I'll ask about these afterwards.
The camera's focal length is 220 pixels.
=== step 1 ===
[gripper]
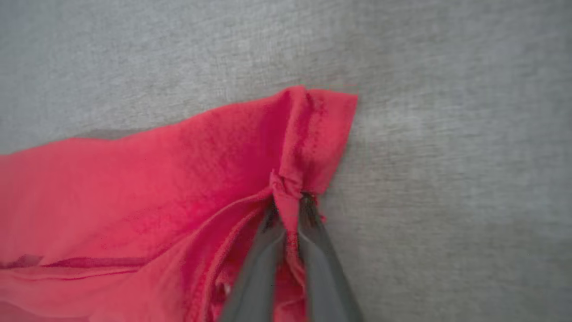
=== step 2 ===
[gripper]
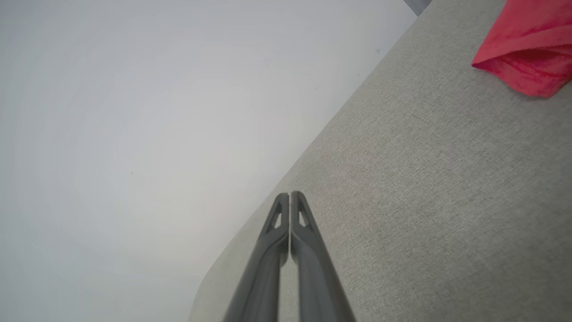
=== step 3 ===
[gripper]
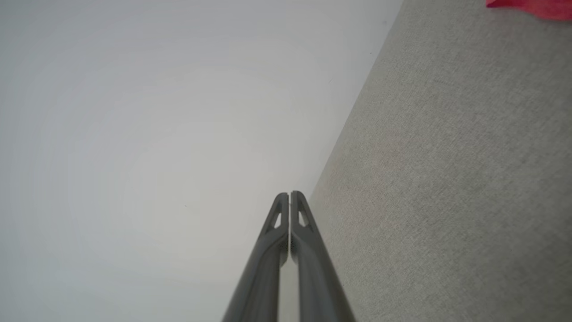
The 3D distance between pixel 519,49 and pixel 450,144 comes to 2.9 inches.
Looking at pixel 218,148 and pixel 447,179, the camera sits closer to pixel 447,179.
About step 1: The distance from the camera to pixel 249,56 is 3.4 inches.
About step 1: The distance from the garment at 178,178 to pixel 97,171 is 2.0 inches.
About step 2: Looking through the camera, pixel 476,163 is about 6.2 inches away.
